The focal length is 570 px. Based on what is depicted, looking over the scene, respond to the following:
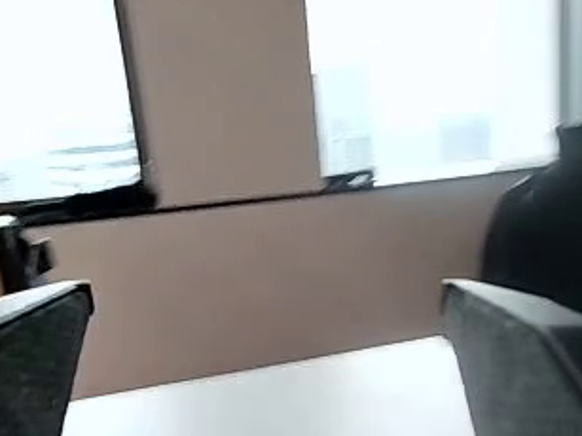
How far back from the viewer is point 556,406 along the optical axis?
6.5 centimetres

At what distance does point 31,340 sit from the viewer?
0.08 metres

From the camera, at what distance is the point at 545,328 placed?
0.07 metres

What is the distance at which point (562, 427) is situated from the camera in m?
0.06

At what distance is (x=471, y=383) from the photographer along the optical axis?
0.09m

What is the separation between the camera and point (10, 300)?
8.6 centimetres
